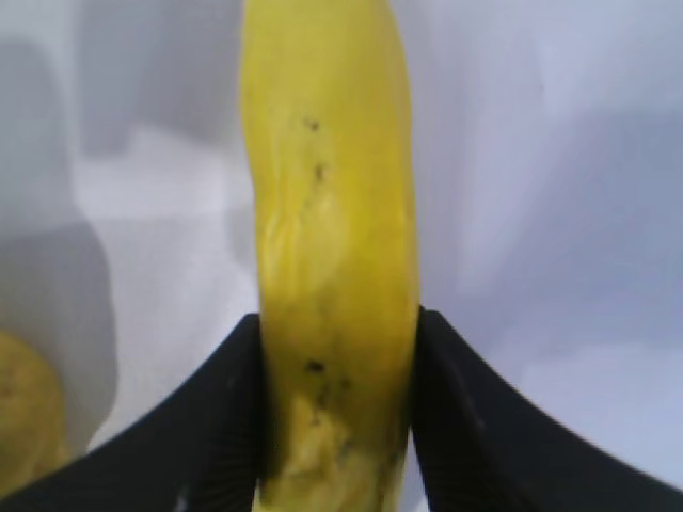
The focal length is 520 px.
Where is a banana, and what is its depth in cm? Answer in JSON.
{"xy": [326, 90], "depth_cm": 8.6}
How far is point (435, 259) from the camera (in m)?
0.129
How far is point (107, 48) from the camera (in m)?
0.117
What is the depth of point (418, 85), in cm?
11.8
